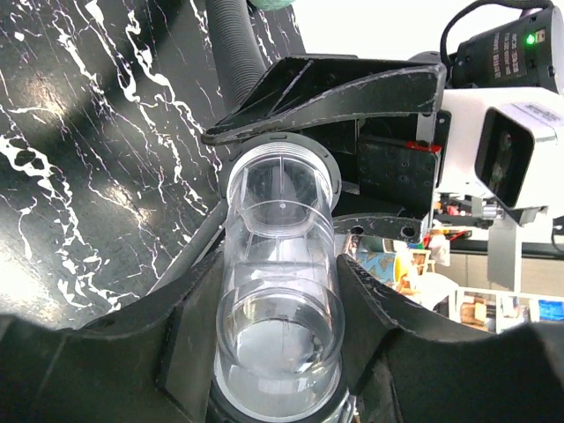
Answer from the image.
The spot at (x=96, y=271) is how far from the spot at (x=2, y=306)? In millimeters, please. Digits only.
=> 77
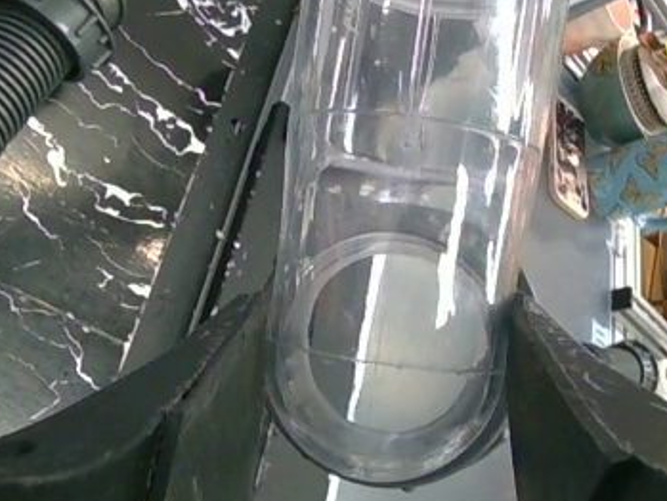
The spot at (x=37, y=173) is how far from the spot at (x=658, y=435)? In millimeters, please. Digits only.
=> 385
